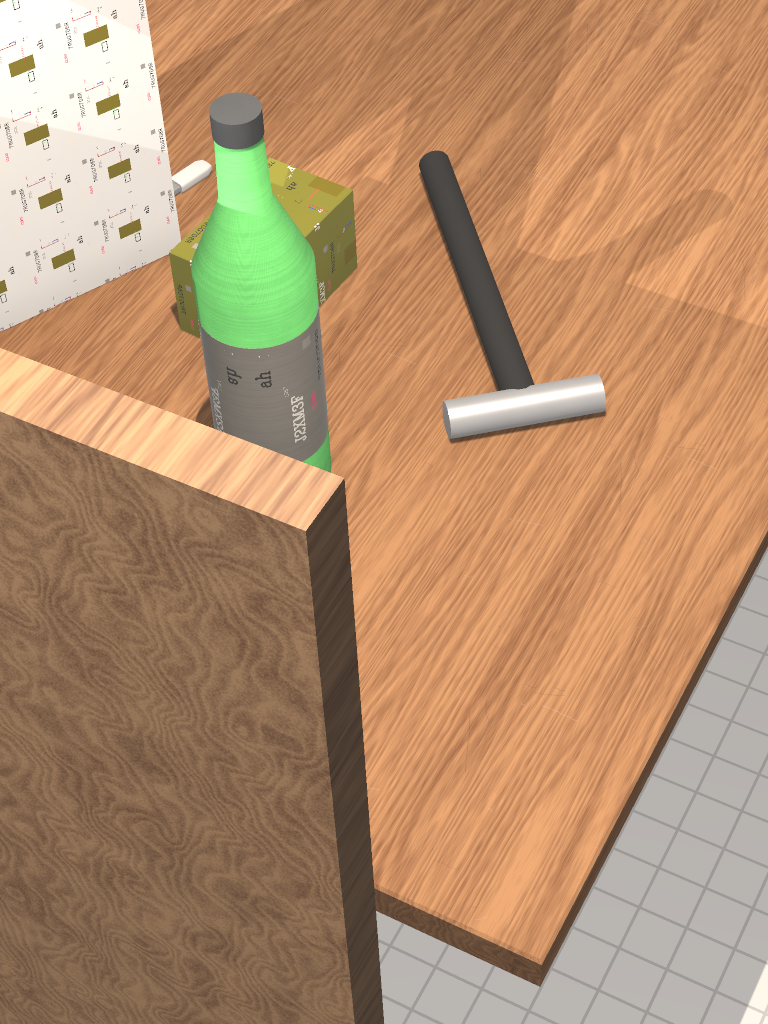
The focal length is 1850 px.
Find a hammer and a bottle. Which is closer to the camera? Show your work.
Hammer: pixel (496, 330), depth ≈ 132.0 cm
Bottle: pixel (258, 300), depth ≈ 110.7 cm
Compare the depths: 110.7 < 132.0
Closer to the camera: bottle
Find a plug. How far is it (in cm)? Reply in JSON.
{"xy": [190, 176], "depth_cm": 147.1}
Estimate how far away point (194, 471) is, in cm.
47.7
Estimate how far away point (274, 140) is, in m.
1.513
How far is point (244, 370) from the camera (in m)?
1.151
